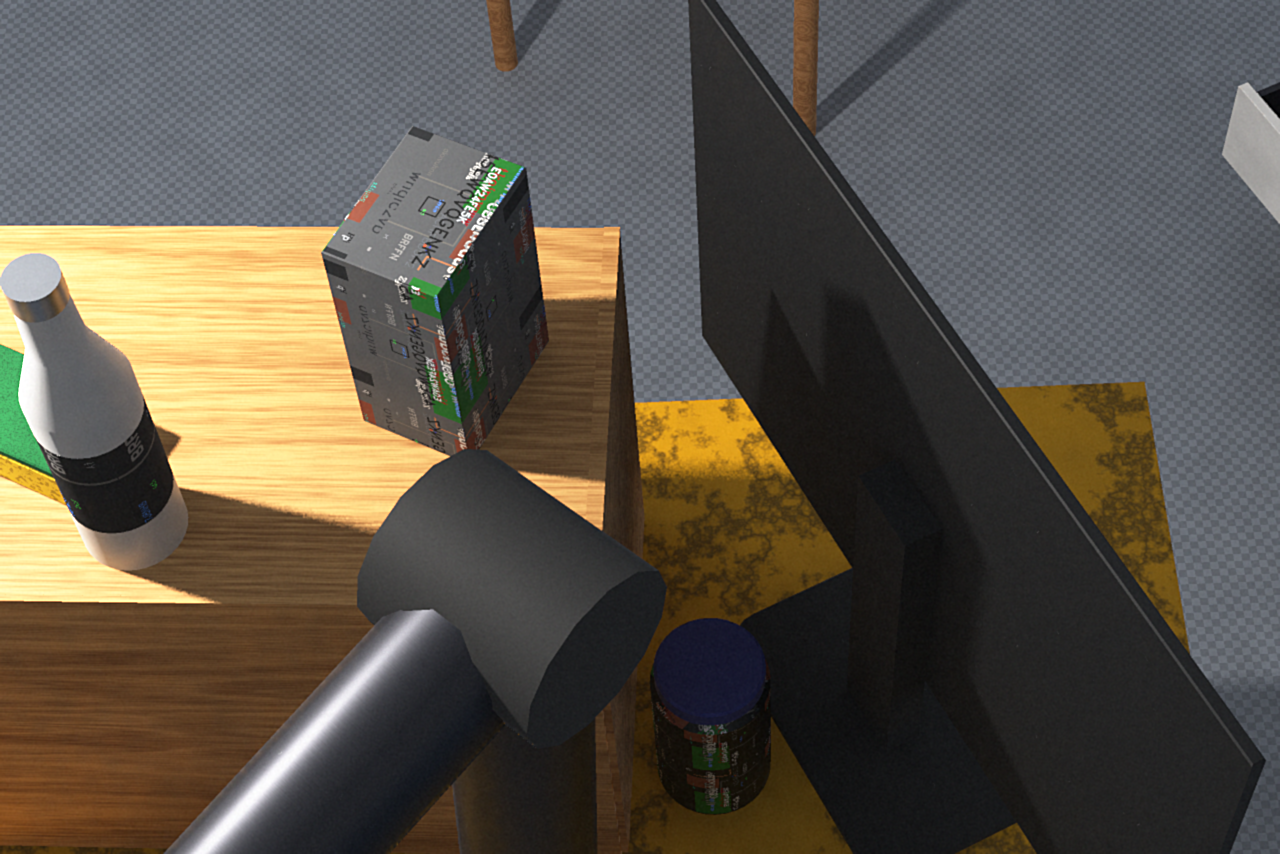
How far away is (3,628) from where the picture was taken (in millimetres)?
1356

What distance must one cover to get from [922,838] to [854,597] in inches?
6.92

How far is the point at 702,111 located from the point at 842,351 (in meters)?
0.185

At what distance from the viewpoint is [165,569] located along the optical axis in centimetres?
133.5

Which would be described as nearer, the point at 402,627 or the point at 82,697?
the point at 402,627

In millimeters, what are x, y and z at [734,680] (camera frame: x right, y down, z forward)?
(59, 159, 1495)

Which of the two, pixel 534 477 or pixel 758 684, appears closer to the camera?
pixel 534 477

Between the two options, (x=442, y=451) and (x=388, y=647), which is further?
(x=442, y=451)

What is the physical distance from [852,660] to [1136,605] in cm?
44.2

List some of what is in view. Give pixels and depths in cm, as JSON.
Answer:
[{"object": "monitor", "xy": [932, 538], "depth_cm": 139.7}, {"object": "bottle", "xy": [92, 424], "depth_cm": 122.0}]

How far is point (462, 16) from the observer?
296.3 cm

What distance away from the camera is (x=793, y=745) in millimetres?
1618

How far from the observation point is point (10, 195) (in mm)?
2834

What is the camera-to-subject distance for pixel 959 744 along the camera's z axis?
161.2cm

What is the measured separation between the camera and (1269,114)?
98.22 inches

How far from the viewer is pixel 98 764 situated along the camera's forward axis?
59.09 inches

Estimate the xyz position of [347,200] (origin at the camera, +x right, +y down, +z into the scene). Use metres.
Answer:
(-0.344, -0.267, 2.806)

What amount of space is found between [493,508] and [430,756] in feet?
0.373
